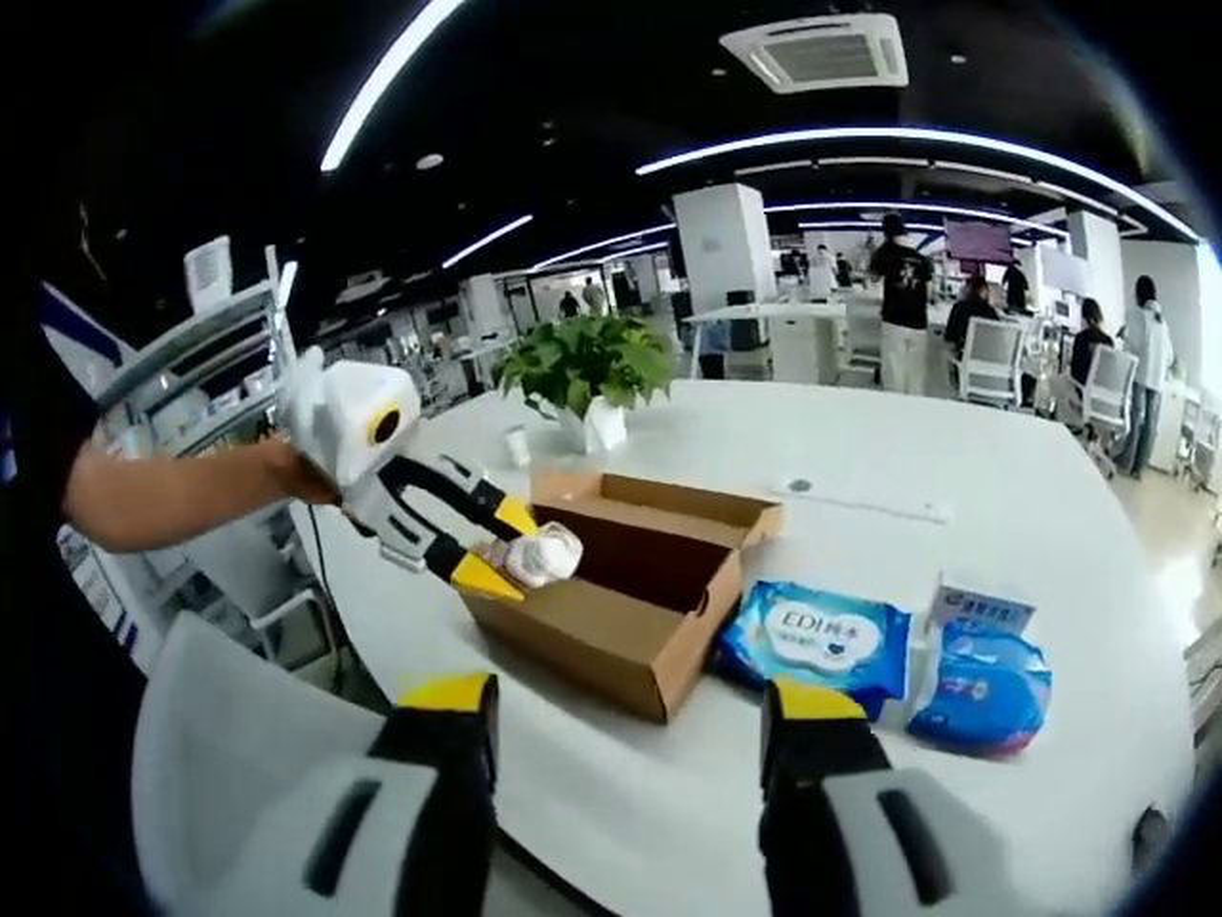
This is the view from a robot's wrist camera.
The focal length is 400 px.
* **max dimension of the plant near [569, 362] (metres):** 0.37
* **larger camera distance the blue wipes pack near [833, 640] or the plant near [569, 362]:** plant
